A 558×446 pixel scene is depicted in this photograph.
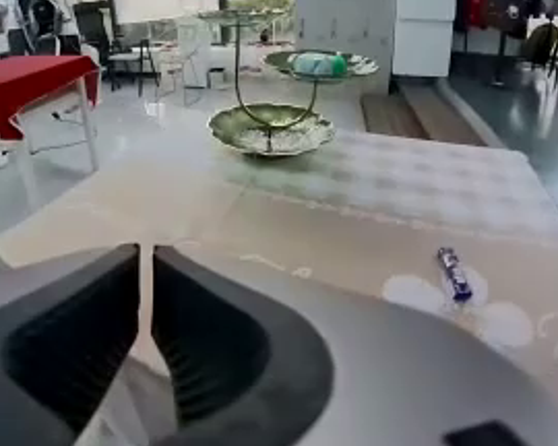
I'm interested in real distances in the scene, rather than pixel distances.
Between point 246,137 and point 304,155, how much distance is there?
0.409ft

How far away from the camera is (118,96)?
3.007 meters

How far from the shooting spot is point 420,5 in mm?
2368

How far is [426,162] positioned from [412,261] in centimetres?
27.3

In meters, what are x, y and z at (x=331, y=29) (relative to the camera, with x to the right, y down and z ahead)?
(0.596, -1.669, 2.616)

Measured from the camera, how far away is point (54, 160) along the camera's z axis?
186.5 centimetres

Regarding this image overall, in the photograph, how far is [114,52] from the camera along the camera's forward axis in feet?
10.171

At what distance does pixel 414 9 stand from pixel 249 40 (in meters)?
1.874

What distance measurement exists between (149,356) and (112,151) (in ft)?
7.156

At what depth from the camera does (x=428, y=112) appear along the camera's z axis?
232.3cm

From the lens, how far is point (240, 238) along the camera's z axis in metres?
0.447

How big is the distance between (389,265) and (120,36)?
4278mm

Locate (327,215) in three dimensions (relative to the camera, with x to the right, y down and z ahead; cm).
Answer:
(7.1, -0.9, 49.7)

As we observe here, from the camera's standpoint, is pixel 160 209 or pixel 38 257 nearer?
pixel 38 257

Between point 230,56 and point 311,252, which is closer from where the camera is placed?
point 311,252

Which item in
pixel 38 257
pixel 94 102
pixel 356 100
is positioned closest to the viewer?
pixel 38 257

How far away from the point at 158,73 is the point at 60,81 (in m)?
2.250

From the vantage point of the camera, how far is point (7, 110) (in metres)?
0.960

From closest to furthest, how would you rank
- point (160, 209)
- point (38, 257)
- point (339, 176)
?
point (38, 257), point (160, 209), point (339, 176)

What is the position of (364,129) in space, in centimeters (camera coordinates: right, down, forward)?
(69.2, -68.3, 250.4)

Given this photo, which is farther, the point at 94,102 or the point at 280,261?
the point at 94,102

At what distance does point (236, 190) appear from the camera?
0.527m

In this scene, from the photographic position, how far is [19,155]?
1.182m
